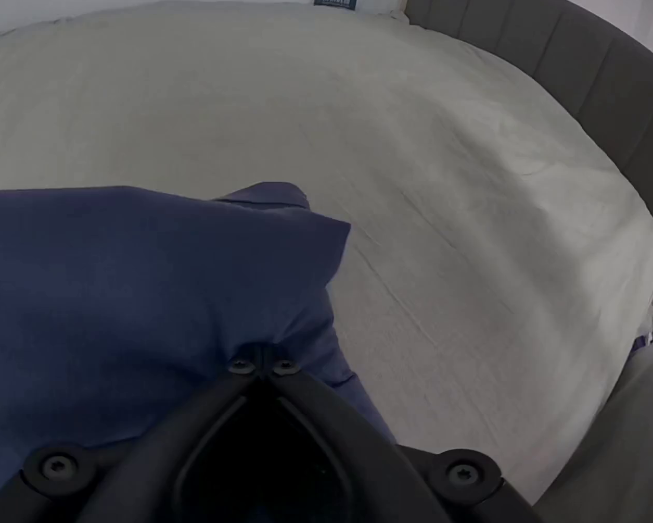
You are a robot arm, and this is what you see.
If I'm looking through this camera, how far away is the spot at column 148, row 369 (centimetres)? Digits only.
10.1
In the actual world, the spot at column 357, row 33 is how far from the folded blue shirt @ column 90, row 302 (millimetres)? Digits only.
670
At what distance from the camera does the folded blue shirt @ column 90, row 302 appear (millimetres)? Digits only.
93
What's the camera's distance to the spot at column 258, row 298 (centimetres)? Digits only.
11.8
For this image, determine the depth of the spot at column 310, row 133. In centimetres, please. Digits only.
23.2
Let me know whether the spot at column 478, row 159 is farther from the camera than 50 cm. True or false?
False
